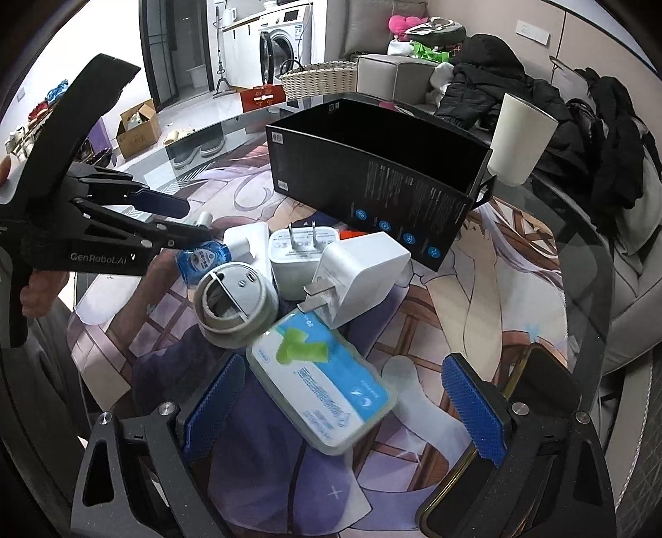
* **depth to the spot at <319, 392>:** 0.121 m
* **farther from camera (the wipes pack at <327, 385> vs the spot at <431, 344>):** The spot at <431, 344>
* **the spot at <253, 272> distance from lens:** 0.152 m
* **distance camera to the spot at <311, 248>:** 0.142 m
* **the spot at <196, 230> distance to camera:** 0.151 m
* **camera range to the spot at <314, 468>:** 0.113 m
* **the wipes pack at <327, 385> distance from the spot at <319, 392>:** 0.005 m
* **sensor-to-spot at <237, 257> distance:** 0.180 m
